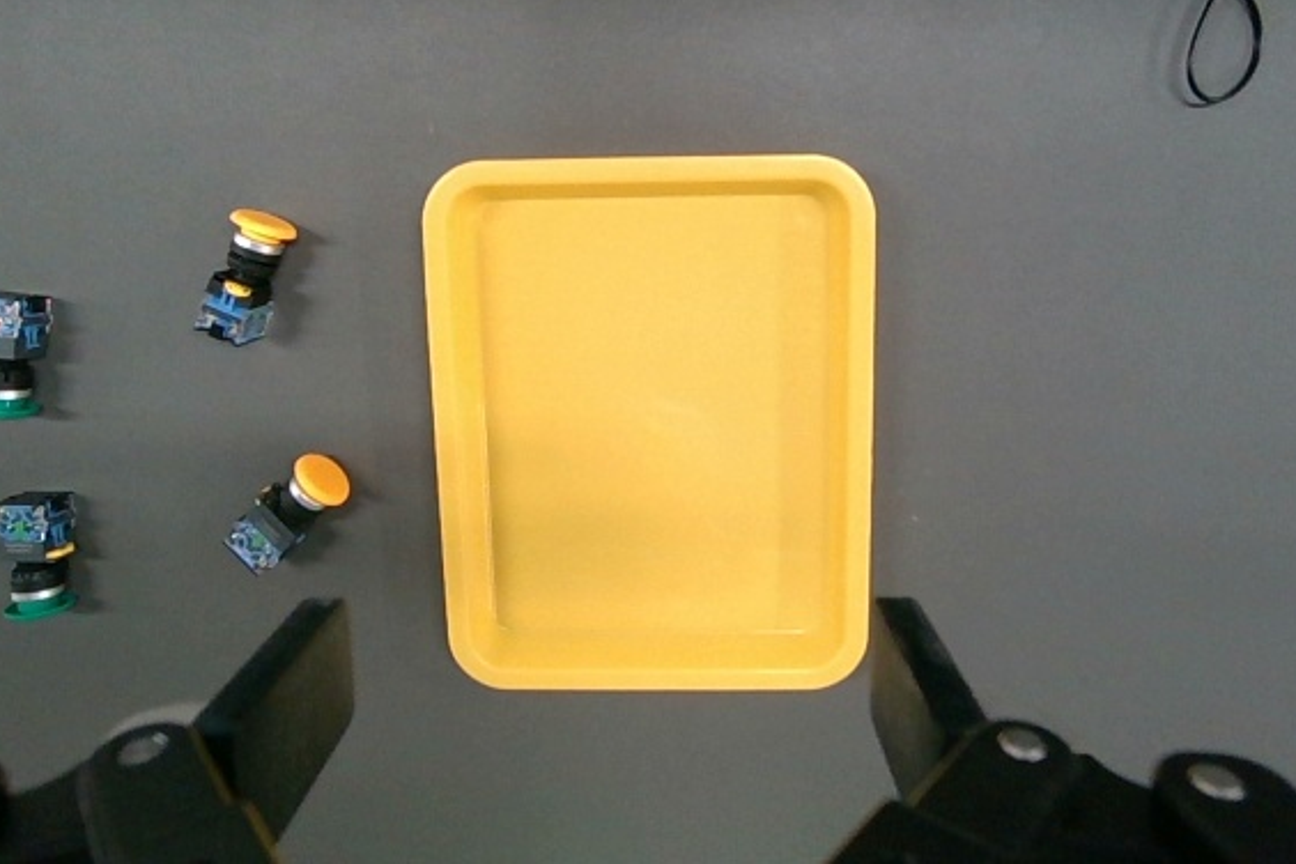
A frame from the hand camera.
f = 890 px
Prompt: I need the width of the tray. [m] Reply in plain English.
Response: Edge to edge, the tray spans 0.264 metres.

Prompt: If you measured straight from the tray at pixel (653, 325) to the yellow button at pixel (320, 474) with a ruler, what would you get (m)? Reply in plain English.
Response: A straight line from the tray at pixel (653, 325) to the yellow button at pixel (320, 474) would be 0.232 metres long.

